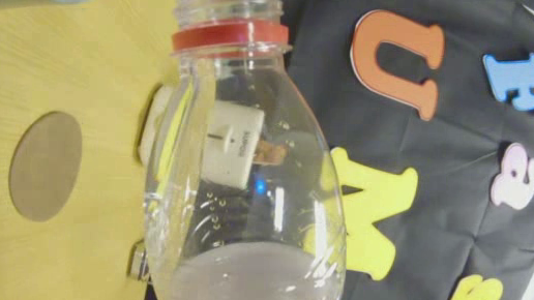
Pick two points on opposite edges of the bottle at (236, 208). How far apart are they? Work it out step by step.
Real span: about 5.7 cm
Opposite edges: (145, 211), (342, 206)
Span in pixels = sqrt((342 - 145)^2 + (211 - 206)^2) = 197 px
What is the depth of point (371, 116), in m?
0.843
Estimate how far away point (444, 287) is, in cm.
91.5
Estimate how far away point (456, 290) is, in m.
0.927
